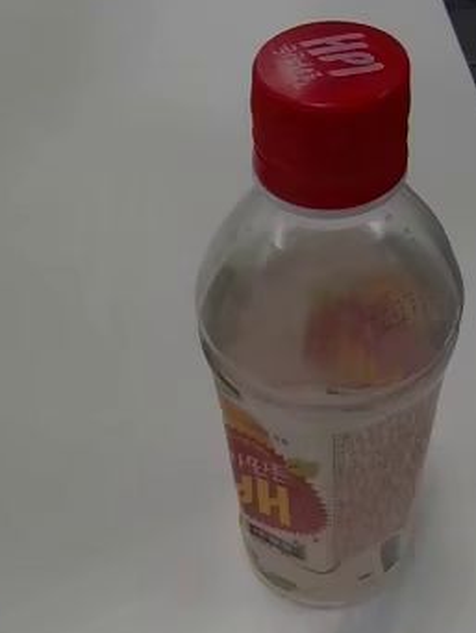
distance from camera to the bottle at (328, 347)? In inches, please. 6.4
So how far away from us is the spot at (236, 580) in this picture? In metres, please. 0.291
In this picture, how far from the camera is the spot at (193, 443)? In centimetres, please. 33.7
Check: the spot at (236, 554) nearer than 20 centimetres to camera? No
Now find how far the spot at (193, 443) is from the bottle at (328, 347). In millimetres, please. 185
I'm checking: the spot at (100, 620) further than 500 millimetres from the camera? No
